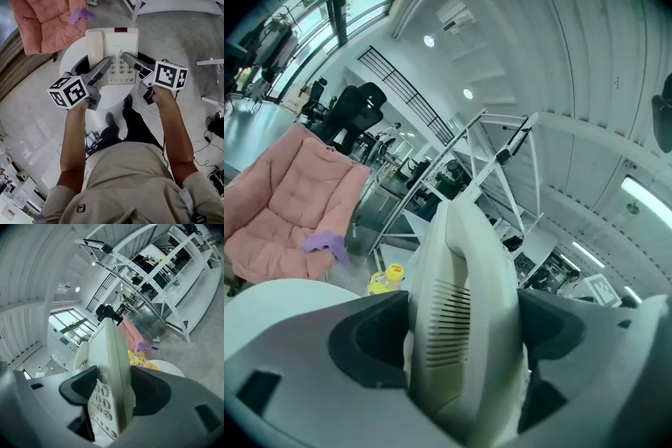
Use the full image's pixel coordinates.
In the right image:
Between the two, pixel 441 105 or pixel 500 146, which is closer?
pixel 500 146

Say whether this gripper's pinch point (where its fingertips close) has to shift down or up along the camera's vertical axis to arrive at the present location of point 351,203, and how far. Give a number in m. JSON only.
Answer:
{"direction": "up", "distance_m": 0.169}

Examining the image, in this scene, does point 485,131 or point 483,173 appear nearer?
point 483,173

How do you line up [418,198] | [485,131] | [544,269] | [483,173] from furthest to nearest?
[544,269] > [418,198] > [485,131] > [483,173]

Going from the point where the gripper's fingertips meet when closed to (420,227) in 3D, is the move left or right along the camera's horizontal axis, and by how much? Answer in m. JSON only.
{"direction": "left", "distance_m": 0.270}

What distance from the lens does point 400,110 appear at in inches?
178.20

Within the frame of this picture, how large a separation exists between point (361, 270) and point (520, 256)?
16.722 feet

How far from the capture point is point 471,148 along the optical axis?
3.135 ft

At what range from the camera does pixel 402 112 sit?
15.124 ft

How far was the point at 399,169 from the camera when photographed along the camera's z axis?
5.511 m

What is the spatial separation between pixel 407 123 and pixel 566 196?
21.985ft

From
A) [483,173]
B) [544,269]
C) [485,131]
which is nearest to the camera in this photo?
[483,173]

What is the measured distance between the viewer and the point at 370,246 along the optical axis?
131.6 centimetres

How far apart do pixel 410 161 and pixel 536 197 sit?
553.0 centimetres

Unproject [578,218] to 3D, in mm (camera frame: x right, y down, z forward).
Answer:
(3256, -152, 2387)

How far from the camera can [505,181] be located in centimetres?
94.3

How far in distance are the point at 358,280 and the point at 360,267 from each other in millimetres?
163

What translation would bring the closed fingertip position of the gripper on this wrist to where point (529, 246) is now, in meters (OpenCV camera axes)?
(3.156, 0.827, 4.414)

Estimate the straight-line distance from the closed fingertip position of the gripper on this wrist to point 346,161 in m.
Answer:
1.014

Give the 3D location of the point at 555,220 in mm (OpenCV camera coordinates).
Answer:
(3569, -109, 3541)

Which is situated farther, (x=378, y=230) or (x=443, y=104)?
(x=443, y=104)

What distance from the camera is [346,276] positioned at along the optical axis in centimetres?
92.8

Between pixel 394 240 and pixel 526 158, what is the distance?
1654 millimetres

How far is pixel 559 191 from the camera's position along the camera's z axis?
2400mm

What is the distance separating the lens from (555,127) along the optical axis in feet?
3.661

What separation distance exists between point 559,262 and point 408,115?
882.2 centimetres

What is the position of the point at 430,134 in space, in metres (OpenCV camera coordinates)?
(-0.952, -4.371, 5.736)
